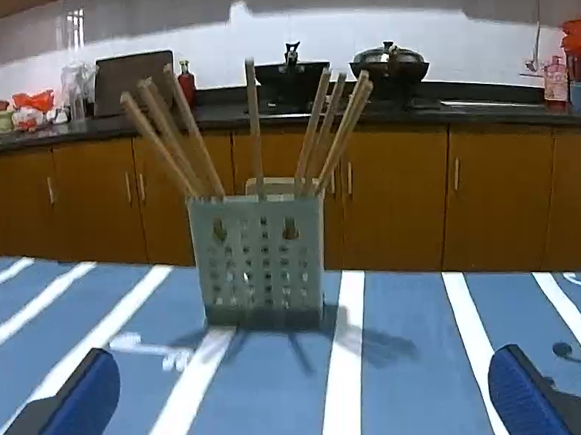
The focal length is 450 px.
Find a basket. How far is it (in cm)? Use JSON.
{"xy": [256, 248], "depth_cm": 43.1}
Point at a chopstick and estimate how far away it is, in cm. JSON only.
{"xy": [183, 189], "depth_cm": 41.3}
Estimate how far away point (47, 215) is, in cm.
165.0
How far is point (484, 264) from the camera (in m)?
1.63
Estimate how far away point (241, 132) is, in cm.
151.7
